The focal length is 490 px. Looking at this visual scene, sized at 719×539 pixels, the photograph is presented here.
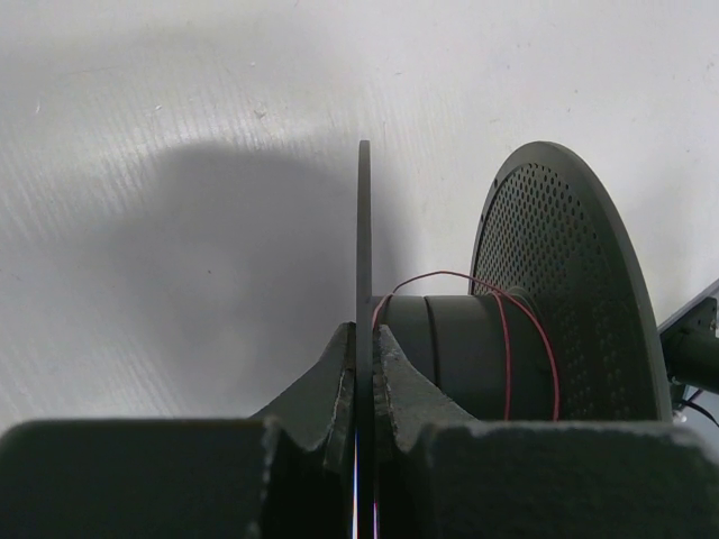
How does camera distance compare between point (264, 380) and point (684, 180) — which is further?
point (684, 180)

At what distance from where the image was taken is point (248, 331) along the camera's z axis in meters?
0.265

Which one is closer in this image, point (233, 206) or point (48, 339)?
point (48, 339)

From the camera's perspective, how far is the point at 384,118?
0.286 meters

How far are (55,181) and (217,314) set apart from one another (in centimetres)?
9.4

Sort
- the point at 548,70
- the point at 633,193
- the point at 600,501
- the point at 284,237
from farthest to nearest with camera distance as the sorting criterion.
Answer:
the point at 633,193 → the point at 548,70 → the point at 284,237 → the point at 600,501

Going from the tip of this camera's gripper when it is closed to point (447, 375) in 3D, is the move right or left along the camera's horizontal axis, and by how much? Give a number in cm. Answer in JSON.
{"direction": "right", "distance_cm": 2.6}

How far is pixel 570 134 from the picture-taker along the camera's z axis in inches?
15.01

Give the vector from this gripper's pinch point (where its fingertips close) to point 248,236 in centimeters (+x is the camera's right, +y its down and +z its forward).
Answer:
(-6.1, -3.7, 10.6)

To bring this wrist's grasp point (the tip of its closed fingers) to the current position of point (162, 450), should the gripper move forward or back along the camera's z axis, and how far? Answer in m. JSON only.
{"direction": "back", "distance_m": 0.116}

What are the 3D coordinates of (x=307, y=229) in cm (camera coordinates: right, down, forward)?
(-2.9, -2.2, 27.3)

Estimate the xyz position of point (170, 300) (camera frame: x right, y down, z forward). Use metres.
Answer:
(-0.092, 0.015, 0.240)

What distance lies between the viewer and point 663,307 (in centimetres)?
53.2

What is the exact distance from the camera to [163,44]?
0.714ft

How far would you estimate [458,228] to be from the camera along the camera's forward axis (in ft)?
1.097

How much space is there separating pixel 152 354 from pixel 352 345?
157 mm

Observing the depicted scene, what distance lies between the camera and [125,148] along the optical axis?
8.55 inches

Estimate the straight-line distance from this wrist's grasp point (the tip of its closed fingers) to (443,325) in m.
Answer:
0.033

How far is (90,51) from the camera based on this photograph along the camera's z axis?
0.204m

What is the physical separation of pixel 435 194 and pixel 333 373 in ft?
0.771

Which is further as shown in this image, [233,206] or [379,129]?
[379,129]

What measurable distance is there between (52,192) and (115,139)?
0.034 m

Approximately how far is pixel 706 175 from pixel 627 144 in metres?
0.177

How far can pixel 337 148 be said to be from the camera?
0.897 ft

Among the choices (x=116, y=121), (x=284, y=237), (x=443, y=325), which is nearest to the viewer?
(x=443, y=325)

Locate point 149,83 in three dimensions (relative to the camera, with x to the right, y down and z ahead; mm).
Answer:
(-92, -82, 217)

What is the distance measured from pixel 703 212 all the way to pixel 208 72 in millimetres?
559
